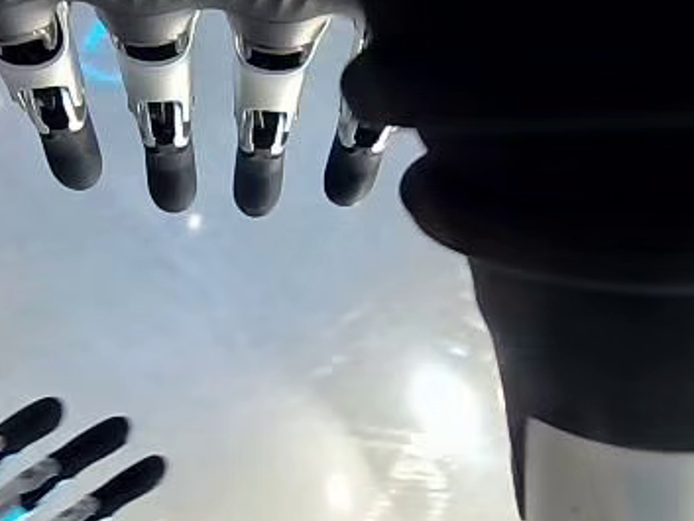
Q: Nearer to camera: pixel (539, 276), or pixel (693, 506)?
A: Pixel (539, 276).
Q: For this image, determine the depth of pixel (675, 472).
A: Maybe 3.5in.
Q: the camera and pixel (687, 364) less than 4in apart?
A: yes
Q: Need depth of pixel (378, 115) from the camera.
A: 2.8in.
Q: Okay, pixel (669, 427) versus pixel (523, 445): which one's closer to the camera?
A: Pixel (669, 427) is closer.
